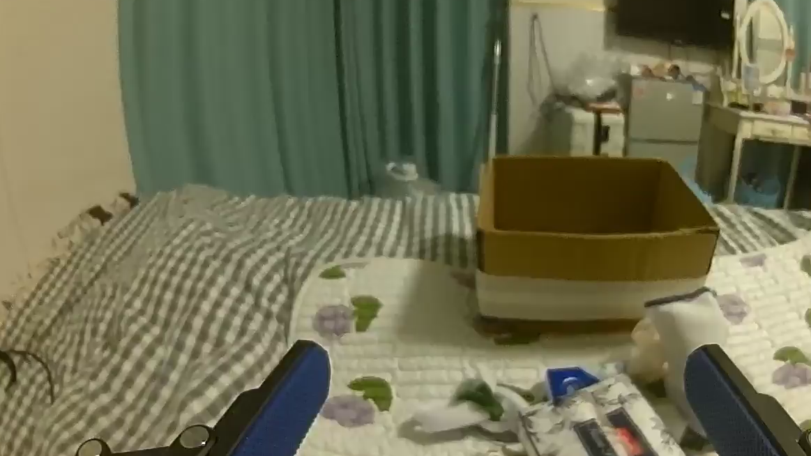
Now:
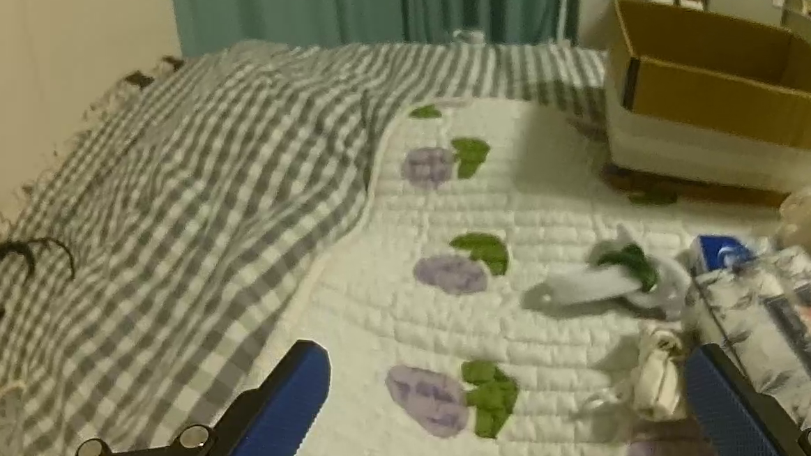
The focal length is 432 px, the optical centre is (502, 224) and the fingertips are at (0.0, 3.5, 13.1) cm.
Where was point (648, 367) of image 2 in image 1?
out of view
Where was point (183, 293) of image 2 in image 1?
[146, 414]
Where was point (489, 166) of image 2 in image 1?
[379, 321]
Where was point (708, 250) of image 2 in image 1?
[554, 381]
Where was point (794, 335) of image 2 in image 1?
[598, 451]
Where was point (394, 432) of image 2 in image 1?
out of view
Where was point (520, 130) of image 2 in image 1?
[407, 287]
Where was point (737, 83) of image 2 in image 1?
[572, 239]
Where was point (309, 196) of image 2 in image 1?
[239, 347]
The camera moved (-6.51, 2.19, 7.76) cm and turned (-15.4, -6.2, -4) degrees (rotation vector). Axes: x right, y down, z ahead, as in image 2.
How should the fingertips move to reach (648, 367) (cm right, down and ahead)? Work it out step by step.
In image 1: out of view, so can't triangulate
Depth ≈ 19.6 cm
Right of the camera ≈ 7.2 cm
Down from the camera ≈ 7.0 cm
Offset = (right, down, depth) - fingertips = (7.2, 7.0, 19.6) - (0.0, 3.5, 13.1) = (7.2, 3.5, 6.5) cm
Is that point where the fingertips would close? no
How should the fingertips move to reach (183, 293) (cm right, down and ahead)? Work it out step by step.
In image 1: (146, 414)
Lens distortion: too large to triangulate
Depth ≈ 20.7 cm
Right of the camera ≈ -19.4 cm
Down from the camera ≈ 4.2 cm
Offset = (right, down, depth) - fingertips = (-19.4, 4.2, 20.7) - (0.0, 3.5, 13.1) = (-19.4, 0.7, 7.6) cm
Is that point where the fingertips would close? no
